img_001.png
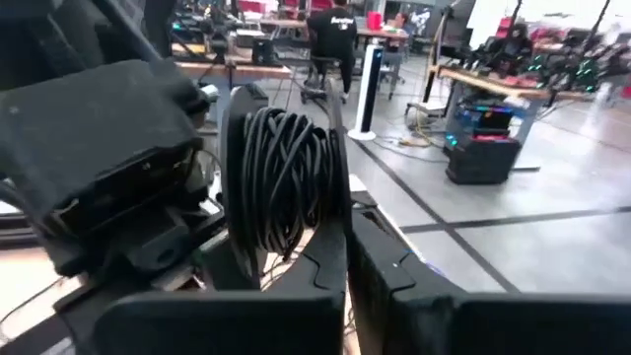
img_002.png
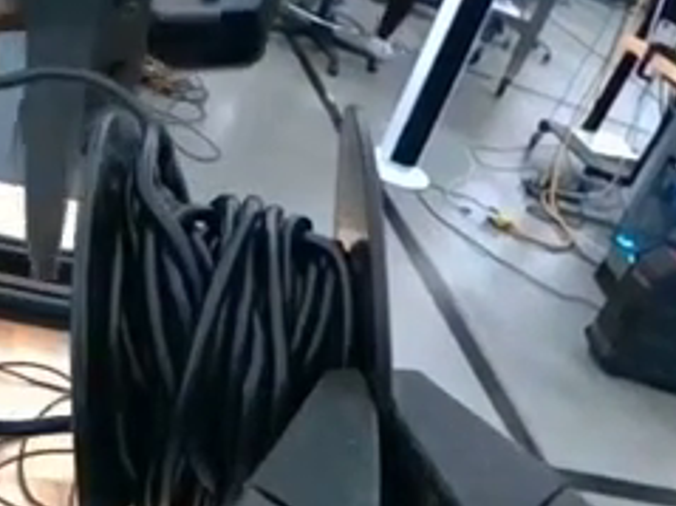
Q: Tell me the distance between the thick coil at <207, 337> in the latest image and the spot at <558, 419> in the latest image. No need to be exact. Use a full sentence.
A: In the real scene, the thick coil at <207, 337> in the latest image and the spot at <558, 419> in the latest image are separated by 2399 mm, point to point.
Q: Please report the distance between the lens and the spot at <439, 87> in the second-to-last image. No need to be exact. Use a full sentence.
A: The spot at <439, 87> in the second-to-last image has a depth from the camera of 4074 mm.
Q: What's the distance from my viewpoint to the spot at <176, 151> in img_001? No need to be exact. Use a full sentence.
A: The spot at <176, 151> in img_001 appears at a camera distance of 107 mm.
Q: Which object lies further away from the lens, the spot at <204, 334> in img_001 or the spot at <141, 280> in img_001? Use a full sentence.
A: For the spot at <204, 334> in img_001 versus the spot at <141, 280> in img_001, the deeper object is the spot at <141, 280> in img_001.
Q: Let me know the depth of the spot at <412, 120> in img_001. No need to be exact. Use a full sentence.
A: Measured from the camera, the spot at <412, 120> in img_001 is 3921 mm away.
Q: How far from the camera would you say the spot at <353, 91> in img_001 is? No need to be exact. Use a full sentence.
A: From where the picture was taken, the spot at <353, 91> in img_001 is about 4535 mm away.
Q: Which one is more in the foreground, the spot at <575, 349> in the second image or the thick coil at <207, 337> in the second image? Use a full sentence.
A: Between the spot at <575, 349> in the second image and the thick coil at <207, 337> in the second image, the one more in the foreground is the thick coil at <207, 337> in the second image.
